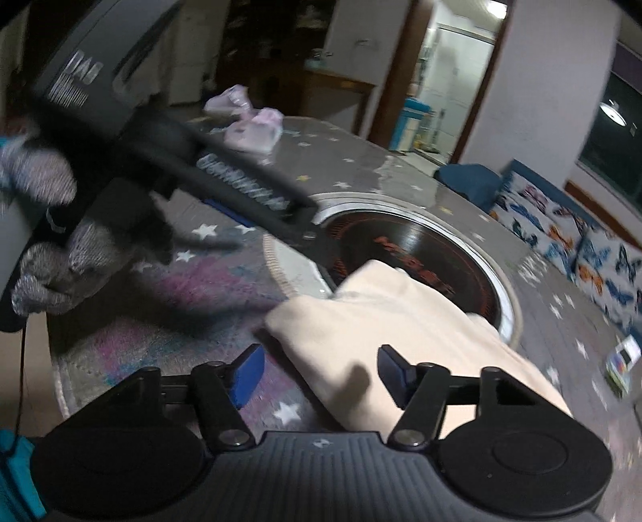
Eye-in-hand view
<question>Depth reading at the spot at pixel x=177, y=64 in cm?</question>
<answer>About 283.4 centimetres.</answer>
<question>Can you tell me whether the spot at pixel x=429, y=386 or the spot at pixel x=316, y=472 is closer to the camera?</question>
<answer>The spot at pixel x=316, y=472.</answer>
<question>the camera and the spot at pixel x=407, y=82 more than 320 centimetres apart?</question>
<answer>Nope.</answer>
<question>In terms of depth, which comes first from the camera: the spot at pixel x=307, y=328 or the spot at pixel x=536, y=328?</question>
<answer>The spot at pixel x=307, y=328.</answer>
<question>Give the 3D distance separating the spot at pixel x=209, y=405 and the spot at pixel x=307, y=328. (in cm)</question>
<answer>About 11.4 centimetres.</answer>
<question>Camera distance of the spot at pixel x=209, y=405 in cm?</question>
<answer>About 6.7 centimetres.</answer>
